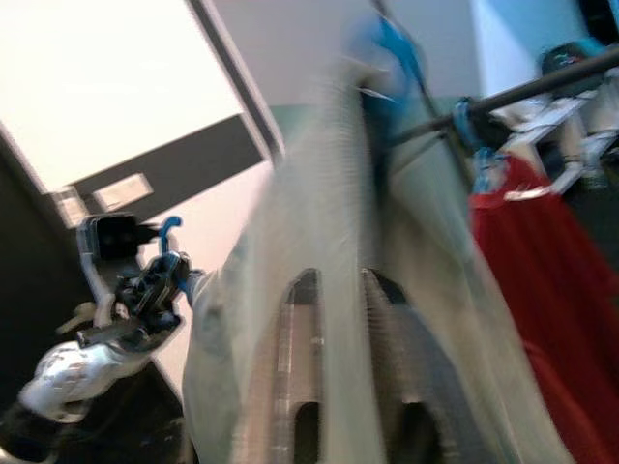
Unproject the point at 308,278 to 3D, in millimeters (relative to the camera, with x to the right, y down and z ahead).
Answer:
(0, 13, 94)

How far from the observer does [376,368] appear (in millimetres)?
77

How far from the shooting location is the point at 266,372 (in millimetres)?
73

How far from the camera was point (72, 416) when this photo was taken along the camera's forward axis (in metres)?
0.363

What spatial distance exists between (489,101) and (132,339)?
45.2 cm

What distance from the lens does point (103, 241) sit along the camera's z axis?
0.350 m

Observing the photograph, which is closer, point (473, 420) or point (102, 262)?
point (473, 420)

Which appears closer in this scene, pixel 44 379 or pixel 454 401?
pixel 454 401

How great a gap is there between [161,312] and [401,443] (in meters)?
0.297

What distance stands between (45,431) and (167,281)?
186 mm

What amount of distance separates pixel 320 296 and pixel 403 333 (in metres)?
0.021

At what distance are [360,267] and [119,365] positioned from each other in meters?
0.323

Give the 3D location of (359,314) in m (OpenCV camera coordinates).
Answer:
(0.012, 0.021, 0.089)

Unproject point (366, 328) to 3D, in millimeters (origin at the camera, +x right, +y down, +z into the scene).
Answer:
(13, 23, 85)

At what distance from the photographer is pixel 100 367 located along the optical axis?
345 millimetres

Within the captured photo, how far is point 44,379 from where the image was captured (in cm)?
34.9

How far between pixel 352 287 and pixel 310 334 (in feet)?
0.070

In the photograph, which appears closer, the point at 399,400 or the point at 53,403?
the point at 399,400

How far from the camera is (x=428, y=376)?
0.071m

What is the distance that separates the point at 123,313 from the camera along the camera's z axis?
329mm

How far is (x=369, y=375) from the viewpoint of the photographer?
0.080m
